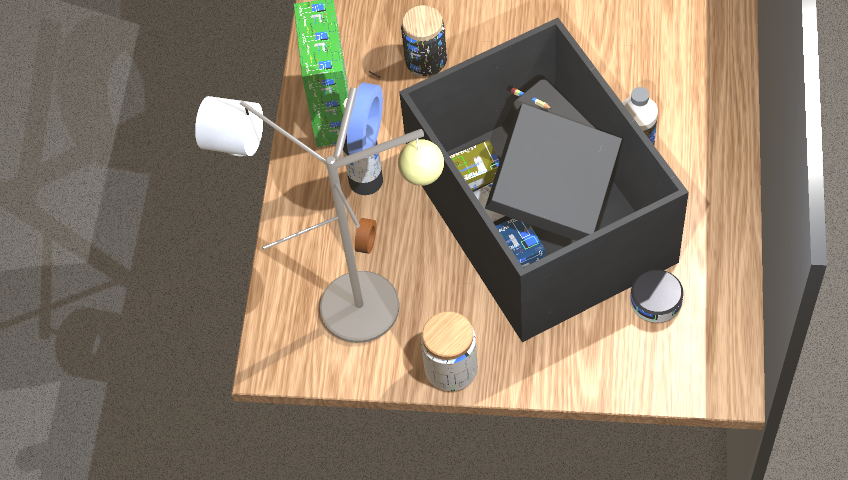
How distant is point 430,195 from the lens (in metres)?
2.818

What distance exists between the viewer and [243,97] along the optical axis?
3.735 metres

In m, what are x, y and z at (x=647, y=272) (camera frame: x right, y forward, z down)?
(0.366, 2.694, 0.053)

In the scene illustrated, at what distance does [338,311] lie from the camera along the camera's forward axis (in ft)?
8.913

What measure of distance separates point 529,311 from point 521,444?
0.716 meters

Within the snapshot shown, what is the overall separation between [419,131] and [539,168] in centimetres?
35.5

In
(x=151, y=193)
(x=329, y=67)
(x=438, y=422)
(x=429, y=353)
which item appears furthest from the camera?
(x=151, y=193)

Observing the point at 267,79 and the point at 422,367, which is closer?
the point at 422,367

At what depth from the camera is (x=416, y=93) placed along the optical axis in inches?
106.04

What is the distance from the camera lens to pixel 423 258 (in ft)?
9.104

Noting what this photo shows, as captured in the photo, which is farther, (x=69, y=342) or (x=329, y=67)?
(x=69, y=342)

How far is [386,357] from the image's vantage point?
105.64 inches

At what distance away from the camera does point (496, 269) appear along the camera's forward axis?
2617mm

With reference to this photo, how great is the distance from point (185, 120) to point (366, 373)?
4.046 feet

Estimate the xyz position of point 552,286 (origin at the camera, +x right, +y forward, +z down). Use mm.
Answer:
(201, 2575, 73)

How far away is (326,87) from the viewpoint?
9.049ft

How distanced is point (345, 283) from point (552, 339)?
0.358 m
